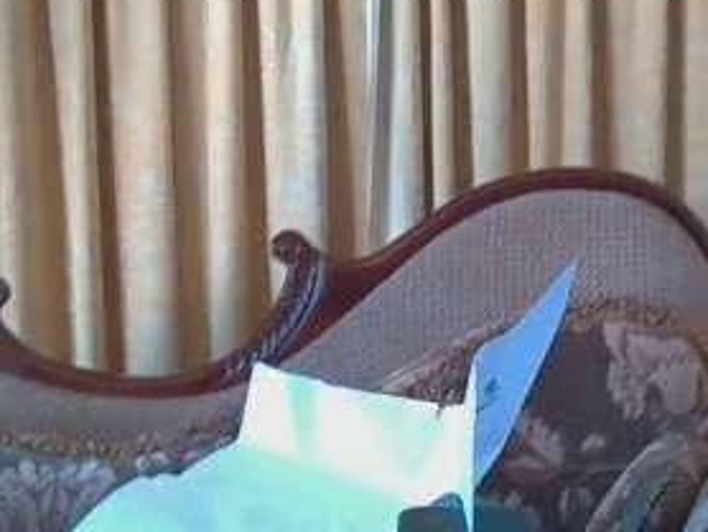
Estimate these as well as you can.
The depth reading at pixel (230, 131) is 2.3 m.
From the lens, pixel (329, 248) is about 2.3 m away.
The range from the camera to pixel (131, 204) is 2.4 m.
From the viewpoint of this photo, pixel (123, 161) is 2.3 m away.
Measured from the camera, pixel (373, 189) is 2.3 m away.
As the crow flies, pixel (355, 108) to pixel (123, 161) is 0.6 m.
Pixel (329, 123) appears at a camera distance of 2.3 m.
